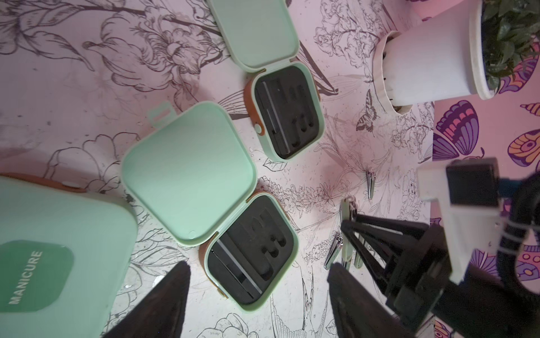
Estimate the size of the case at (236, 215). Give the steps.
Physical span ≈ 21.3 cm
Endpoints: (157, 129), (286, 270)
Span in pixels = √((286 − 157)² + (270 − 129)²) = 191 px
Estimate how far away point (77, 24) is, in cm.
14.9
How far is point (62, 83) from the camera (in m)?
0.145
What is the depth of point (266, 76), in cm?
22.7
